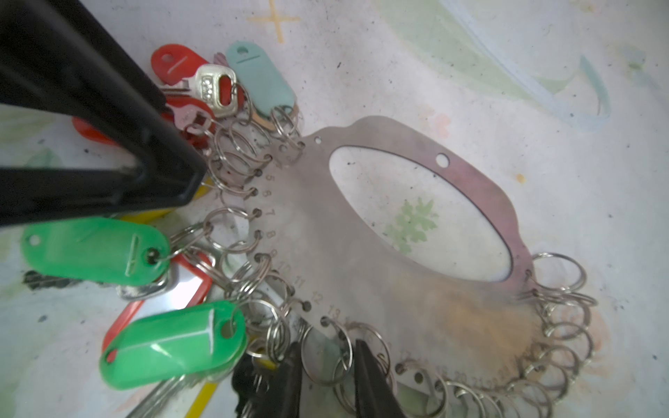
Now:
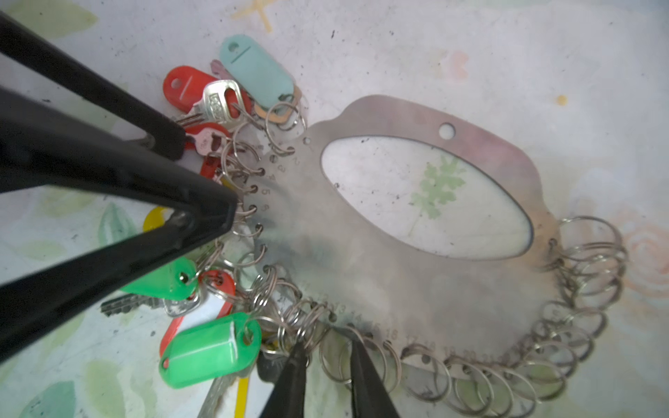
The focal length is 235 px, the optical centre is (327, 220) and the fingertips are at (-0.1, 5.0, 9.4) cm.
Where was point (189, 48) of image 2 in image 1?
[196, 30]
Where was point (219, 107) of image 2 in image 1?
[209, 90]
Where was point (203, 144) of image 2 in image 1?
[183, 119]
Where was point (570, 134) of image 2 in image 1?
[527, 206]
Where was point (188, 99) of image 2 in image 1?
[177, 74]
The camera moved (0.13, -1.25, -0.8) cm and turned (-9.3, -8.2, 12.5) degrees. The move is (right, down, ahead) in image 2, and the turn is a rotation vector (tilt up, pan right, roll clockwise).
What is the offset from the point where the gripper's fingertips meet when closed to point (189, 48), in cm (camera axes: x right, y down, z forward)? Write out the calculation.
Same point in image 1: (196, 30)
Lens distortion: small
With the camera's turn undone = (196, 30) rotated by (9.3, 8.2, -12.5) degrees = (179, 12)
Parallax in y = 12 - 48 = -36 px
Pixels from centre = 12 - 220 = -208 px
Depth = (focal length * move down - pixels from centre * move ahead) / parallax = (235 * (-1.25) - (-208) * (-0.8)) / (-36) = (-293.75 - 166.4) / (-36) = -460.15 / (-36) = 12.8 cm
Right of the camera: about -7.5 cm
Down from the camera: about -8.8 cm
Offset = (right, down, depth) - fingertips = (-7.5, -8.8, 12.8) - (-0.1, 5.0, 9.4) = (-7.4, -13.8, 3.4) cm
Between the fingers? no
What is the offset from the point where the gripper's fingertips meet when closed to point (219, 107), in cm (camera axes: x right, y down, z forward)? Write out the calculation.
Same point in image 1: (209, 90)
Lens distortion: small
With the camera's turn undone = (209, 90) rotated by (9.3, 8.2, -12.5) degrees = (210, 74)
Parallax in y = 74 - 107 = -33 px
Pixels from centre = 74 - 220 = -146 px
Depth = (focal length * move down - pixels from centre * move ahead) / parallax = (235 * (-1.25) - (-146) * (-0.8)) / (-33) = (-293.75 - 116.8) / (-33) = -410.55 / (-33) = 12.4 cm
Right of the camera: about -5.8 cm
Down from the camera: about -5.6 cm
Offset = (right, down, depth) - fingertips = (-5.8, -5.6, 12.4) - (-0.1, 5.0, 9.4) = (-5.7, -10.6, 3.0) cm
Between the fingers? no
